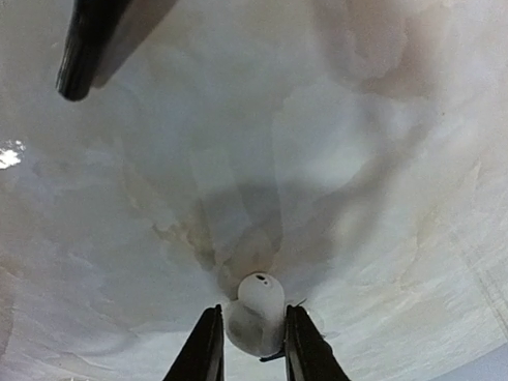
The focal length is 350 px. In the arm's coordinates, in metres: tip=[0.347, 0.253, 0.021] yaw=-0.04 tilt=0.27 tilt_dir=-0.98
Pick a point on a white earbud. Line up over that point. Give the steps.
White earbud: at (255, 312)
Where the gripper would land: (254, 322)
Gap right in the image ≈ 0.001 m
Gap up in the image ≈ 0.008 m
Image right, in the arm's axes = (cos(yaw), sin(yaw)) = (cos(-0.04), sin(-0.04)) = (0.999, -0.040)
Image up, in the arm's axes = (-sin(yaw), cos(yaw)) = (0.040, 0.999)
Move = gap right · image right + gap up · image up = 0.001 · (0.999, -0.040) + 0.008 · (0.040, 0.999) = (0.001, 0.008) m
New position = tip + move = (0.347, 0.253) + (0.001, 0.008) = (0.348, 0.261) m
Distance to move = √(0.001² + 0.008²) = 0.008 m
Lined up already (within 0.02 m)? 0.008 < 0.02, so yes
